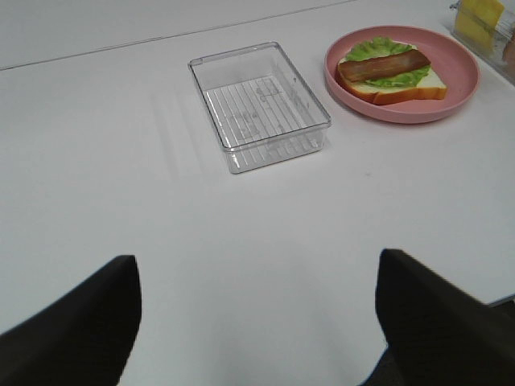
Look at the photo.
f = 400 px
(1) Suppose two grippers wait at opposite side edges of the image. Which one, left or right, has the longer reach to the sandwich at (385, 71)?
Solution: left
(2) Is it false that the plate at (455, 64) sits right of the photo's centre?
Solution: no
